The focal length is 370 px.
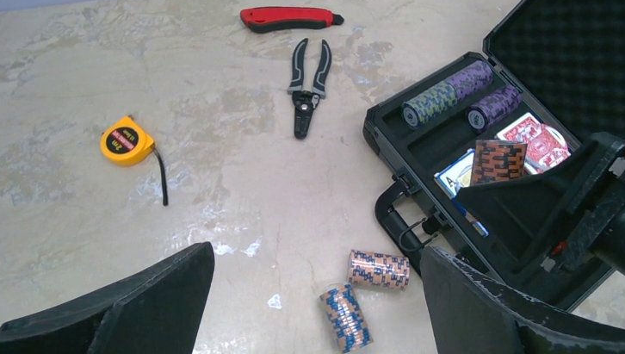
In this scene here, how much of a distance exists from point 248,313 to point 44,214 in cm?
28.4

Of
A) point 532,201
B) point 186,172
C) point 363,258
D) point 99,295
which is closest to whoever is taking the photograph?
point 99,295

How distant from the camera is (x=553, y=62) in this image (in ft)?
1.605

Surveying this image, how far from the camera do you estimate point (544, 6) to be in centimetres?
48.7

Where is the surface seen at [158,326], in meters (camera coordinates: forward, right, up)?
(0.103, -0.042, -0.041)

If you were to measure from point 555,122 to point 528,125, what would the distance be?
0.147ft

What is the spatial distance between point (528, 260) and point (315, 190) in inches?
11.46

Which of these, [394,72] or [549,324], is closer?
[549,324]

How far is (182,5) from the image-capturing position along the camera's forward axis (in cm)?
61.8

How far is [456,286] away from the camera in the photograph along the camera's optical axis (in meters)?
0.102

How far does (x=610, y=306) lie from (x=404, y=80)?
41.3 centimetres

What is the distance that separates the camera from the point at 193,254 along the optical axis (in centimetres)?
12.9

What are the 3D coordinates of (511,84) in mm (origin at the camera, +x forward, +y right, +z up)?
(507, 280, 129)

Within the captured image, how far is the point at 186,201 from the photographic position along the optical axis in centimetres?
48.5

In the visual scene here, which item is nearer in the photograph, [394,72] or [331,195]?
[331,195]

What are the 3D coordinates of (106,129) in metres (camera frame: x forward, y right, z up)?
(0.524, -0.280, 0.064)

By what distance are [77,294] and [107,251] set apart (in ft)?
0.181

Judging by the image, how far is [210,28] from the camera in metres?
0.600

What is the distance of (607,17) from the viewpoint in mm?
446

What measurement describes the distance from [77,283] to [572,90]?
0.670m

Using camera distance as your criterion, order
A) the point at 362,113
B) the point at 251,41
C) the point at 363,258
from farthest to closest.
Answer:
1. the point at 251,41
2. the point at 362,113
3. the point at 363,258

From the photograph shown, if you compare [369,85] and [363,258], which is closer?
[363,258]

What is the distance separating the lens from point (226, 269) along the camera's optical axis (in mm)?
452
